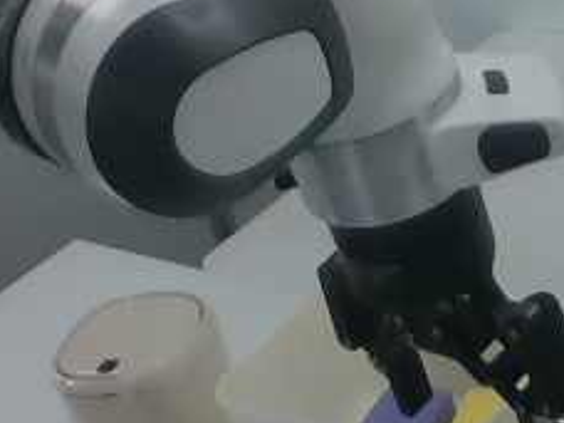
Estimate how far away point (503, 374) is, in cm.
74.1
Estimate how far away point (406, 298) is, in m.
0.71
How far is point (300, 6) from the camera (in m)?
0.58
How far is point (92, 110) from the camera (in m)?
0.56
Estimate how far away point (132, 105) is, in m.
0.56
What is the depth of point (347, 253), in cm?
70.8
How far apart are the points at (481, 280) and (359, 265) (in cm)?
5.9
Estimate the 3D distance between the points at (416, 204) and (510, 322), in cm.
7.7
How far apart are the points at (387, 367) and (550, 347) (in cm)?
12.5
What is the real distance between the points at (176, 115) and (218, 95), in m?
0.02
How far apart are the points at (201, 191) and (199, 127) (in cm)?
3.0
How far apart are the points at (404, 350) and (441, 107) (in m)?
0.19
